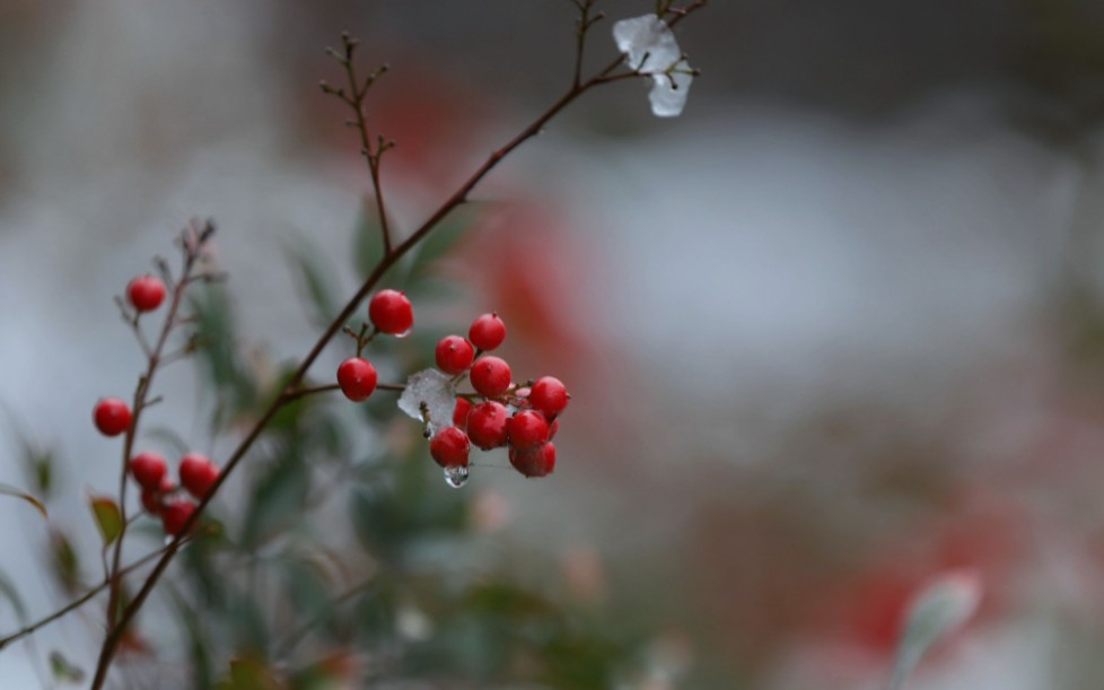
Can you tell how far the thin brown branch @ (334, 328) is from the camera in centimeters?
32.3 cm

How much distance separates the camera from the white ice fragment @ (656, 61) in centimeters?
33.2 cm

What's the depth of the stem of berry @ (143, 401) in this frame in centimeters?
37.2 cm

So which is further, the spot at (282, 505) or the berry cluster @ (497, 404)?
the spot at (282, 505)

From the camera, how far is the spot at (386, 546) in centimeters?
49.8 cm

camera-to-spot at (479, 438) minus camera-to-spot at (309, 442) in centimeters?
-14.3 cm

